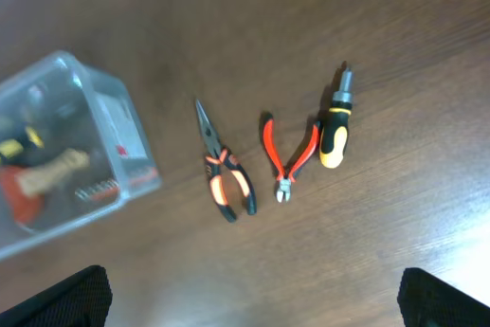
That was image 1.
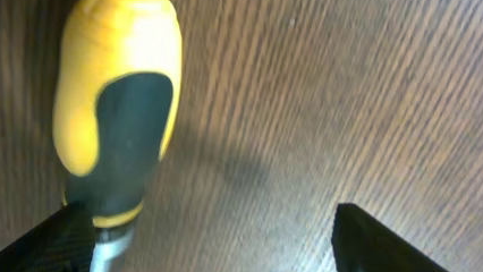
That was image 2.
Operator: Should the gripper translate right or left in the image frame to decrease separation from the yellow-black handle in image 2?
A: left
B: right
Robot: A: left
